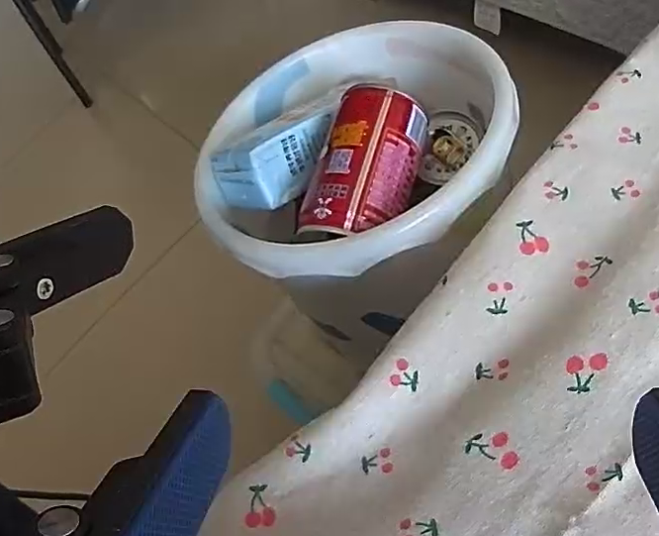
pixel (192,511) to pixel (526,535) straight line (m)	0.117
pixel (67,190) z distance from camera (m)	0.974
pixel (562,242) to pixel (230,370) straight line (m)	0.481
far object pixel (192,511) vs pixel (230,370)	pixel (230,370)
dist pixel (67,190) to pixel (257,323) (m)	0.514
shallower of pixel (562,242) and pixel (526,535)	pixel (526,535)
range offset pixel (174,0) behind pixel (257,323) (m)	0.589
